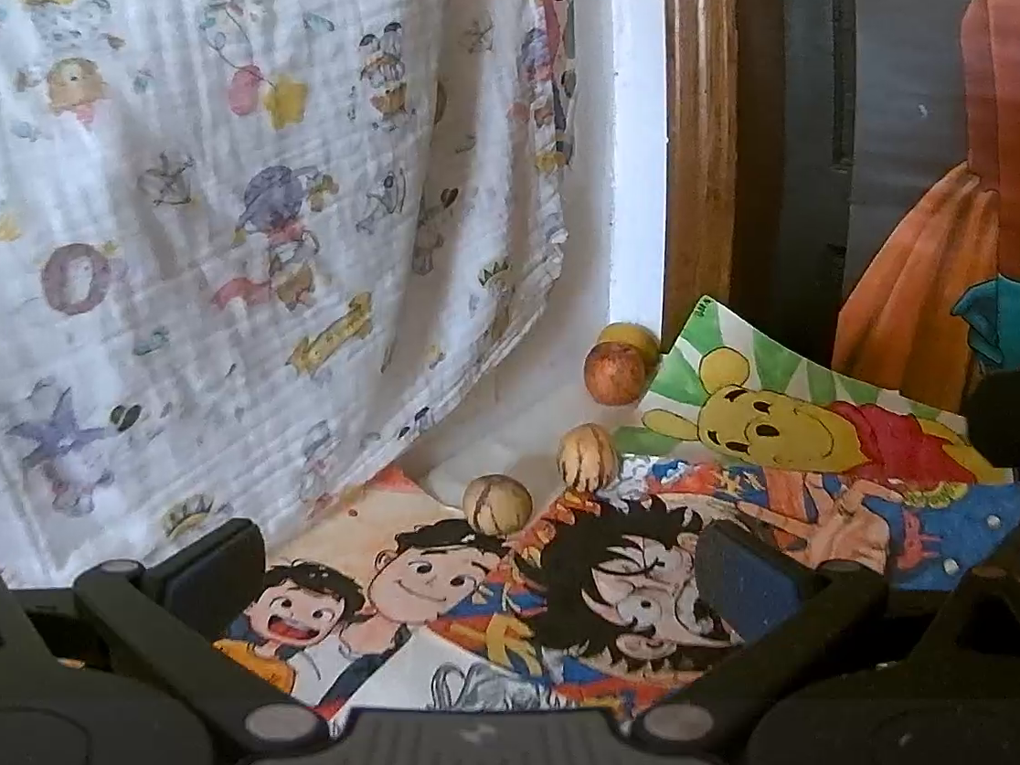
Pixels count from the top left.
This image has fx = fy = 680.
Operator: Let's figure out how wide the round tan fruit at (497, 504) is.
Options: 4 inches | 13 inches | 7 inches | 2 inches
Robot: 2 inches
Operator: How far from the camera would you say the cloth at (156, 137) is?
Options: 12 inches | 7 inches
Robot: 12 inches
Operator: What's the camera depth reading for the round tan fruit at (497, 504)?
Options: 19 inches | 9 inches | 2 inches | 4 inches
Robot: 19 inches
